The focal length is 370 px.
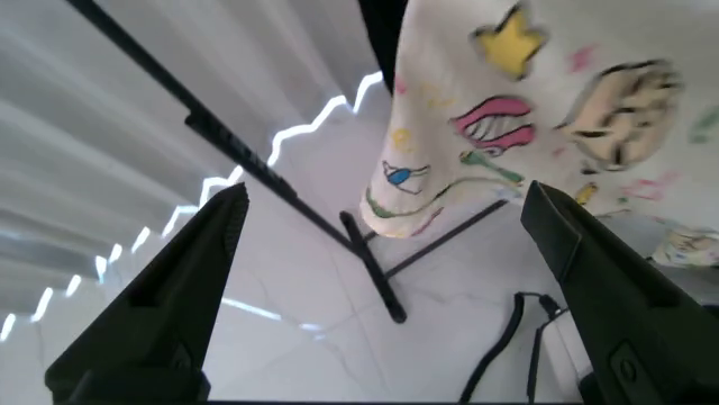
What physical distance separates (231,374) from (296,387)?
0.23m

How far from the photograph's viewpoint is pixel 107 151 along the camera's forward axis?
116.5 centimetres

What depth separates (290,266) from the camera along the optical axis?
1238 mm

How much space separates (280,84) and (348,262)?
664 millimetres

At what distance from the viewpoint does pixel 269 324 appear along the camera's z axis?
117.6cm

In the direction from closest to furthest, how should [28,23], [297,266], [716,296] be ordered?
[716,296]
[28,23]
[297,266]

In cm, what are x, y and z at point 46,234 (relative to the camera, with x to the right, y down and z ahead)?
(-113.8, 10.2, 131.7)

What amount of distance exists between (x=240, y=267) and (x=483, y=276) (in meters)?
0.82

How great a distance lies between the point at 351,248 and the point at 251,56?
0.69 m

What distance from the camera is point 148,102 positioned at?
1.13m

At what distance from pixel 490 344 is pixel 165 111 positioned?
119.6 centimetres

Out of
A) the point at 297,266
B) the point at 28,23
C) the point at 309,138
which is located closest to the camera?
the point at 28,23

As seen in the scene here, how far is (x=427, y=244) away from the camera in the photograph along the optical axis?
1.11m

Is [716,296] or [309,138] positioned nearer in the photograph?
[716,296]

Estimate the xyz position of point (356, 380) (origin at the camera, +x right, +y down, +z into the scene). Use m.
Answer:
(-0.001, 0.488, 1.017)

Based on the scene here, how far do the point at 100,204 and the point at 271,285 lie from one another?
699mm

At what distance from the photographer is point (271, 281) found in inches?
48.77

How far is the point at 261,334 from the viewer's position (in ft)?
3.84

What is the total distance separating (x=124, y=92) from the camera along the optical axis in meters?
1.07

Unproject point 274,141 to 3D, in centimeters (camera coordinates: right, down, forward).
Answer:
(-33.0, -26.1, 145.5)

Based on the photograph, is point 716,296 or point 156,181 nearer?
point 716,296

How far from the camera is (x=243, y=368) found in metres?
1.14

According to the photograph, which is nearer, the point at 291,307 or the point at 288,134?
the point at 291,307
